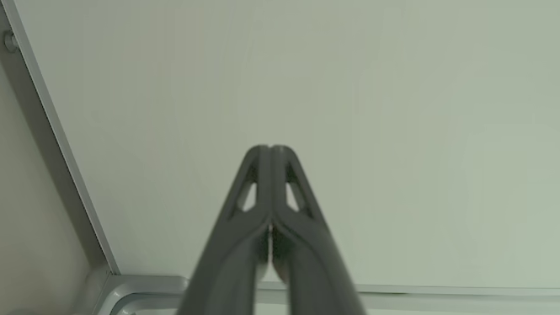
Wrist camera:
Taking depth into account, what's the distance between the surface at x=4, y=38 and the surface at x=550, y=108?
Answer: 87.3 centimetres
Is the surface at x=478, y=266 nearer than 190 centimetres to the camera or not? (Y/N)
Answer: Y
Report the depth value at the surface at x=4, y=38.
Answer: 64.6 centimetres
